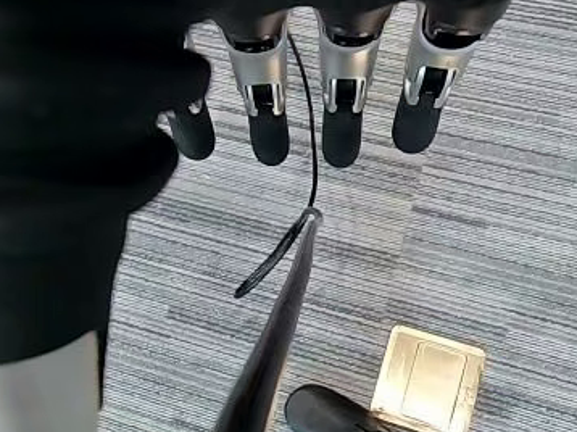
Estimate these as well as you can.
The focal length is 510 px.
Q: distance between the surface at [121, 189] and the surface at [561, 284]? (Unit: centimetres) About 60.6 centimetres.
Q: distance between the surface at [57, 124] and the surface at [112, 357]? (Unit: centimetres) About 62.2 centimetres.
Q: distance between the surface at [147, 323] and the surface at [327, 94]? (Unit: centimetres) About 50.7 centimetres.
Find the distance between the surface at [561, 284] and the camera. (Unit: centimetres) About 56.4 centimetres.
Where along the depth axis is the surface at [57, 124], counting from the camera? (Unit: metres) About 0.053 metres.
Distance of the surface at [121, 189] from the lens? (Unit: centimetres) About 6.2 centimetres.
